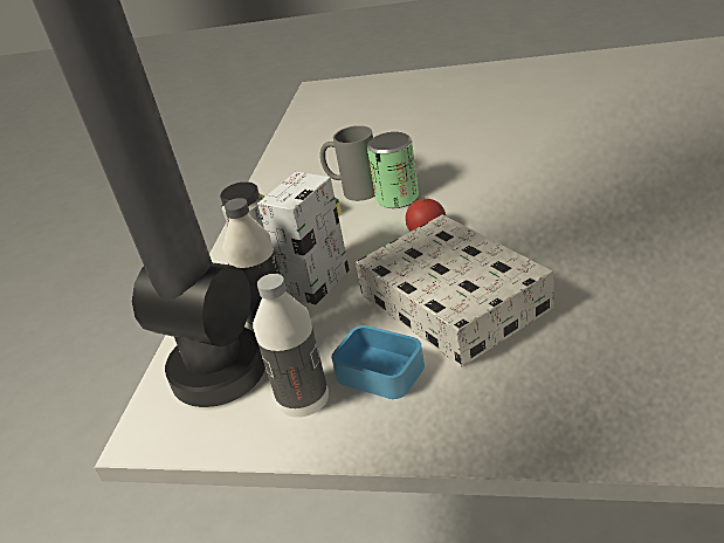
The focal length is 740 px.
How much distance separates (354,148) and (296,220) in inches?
11.65

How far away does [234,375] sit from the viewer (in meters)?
0.926

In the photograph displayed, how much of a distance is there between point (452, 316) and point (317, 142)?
28.50 inches

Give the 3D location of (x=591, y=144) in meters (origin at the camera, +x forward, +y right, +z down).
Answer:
(1.337, 0.404, -0.224)

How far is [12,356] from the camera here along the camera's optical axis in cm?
258.4

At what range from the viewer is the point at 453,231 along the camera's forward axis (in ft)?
3.502

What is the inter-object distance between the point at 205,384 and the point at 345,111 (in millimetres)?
882

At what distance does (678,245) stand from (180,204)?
689 mm

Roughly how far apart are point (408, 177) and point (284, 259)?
0.967 feet

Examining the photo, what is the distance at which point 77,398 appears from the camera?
7.691 feet

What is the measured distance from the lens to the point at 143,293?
0.887 metres

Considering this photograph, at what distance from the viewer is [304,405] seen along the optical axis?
0.888 meters

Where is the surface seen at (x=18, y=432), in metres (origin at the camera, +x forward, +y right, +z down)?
(2.256, -1.068, 0.499)

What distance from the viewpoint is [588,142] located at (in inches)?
52.96

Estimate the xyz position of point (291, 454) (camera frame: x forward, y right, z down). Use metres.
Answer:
(0.851, -0.081, 0.211)

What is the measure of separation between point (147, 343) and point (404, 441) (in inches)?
73.05

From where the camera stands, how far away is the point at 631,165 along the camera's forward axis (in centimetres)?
125.7

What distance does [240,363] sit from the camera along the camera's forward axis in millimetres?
943
